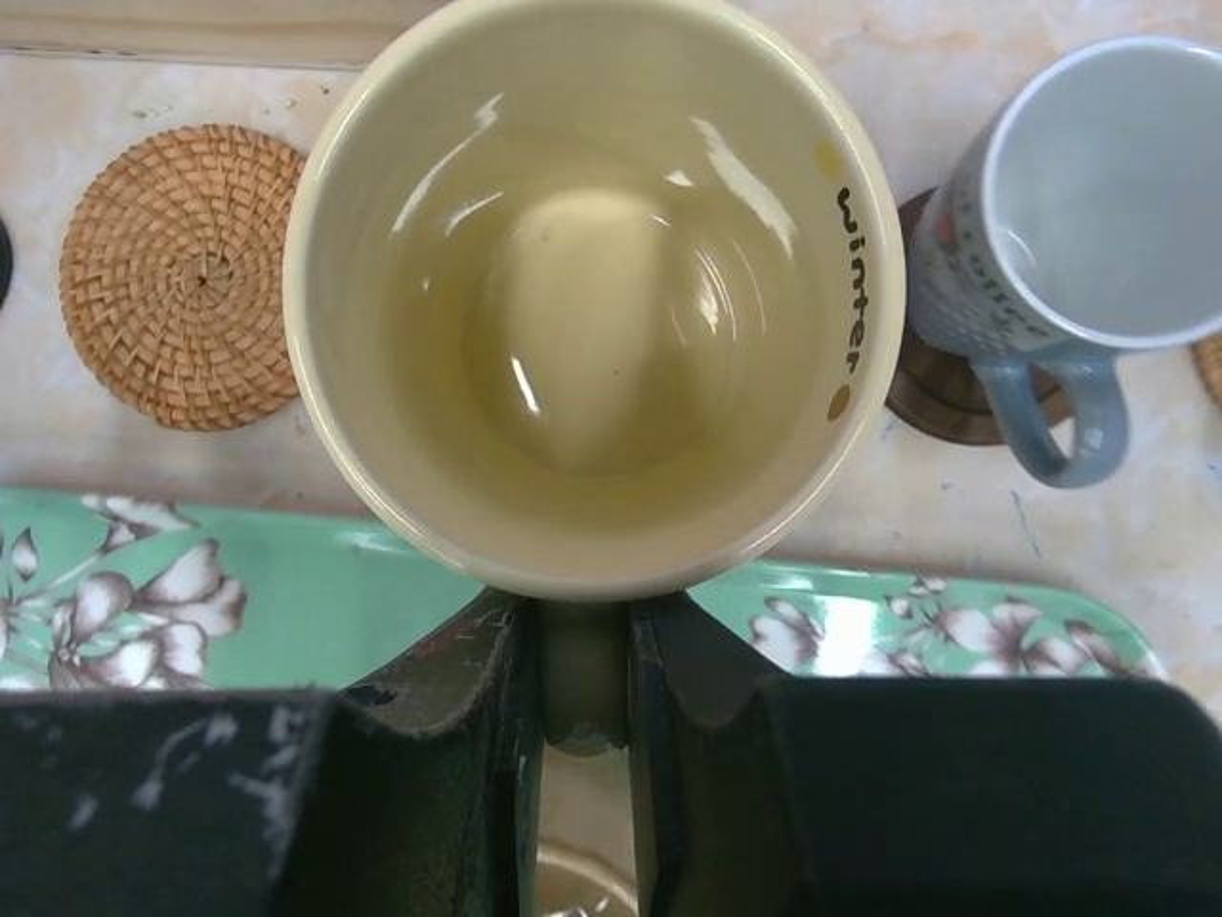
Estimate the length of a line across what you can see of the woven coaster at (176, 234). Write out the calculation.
Physical span ≈ 10.6 cm
Opposite edges: (175, 428), (183, 128)
Span in the image = √((183 − 175)² + (428 − 128)²) = 300 px
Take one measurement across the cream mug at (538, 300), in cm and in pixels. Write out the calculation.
Physical span ≈ 8.0 cm
Opposite edges: (285, 300), (902, 300)
Span in the image = 902 − 285 = 617 px
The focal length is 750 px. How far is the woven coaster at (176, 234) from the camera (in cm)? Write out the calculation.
Distance from the camera = focal length × physical span / span in the image = 750 × 10.6 / 300 = 26.5 cm
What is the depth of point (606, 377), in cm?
13.6
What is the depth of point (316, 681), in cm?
25.8
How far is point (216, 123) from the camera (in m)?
0.27
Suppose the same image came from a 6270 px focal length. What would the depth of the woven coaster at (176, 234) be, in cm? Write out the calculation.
Distance from the camera = focal length × physical span / span in the image = 6270 × 10.6 / 300 = 221.5 cm
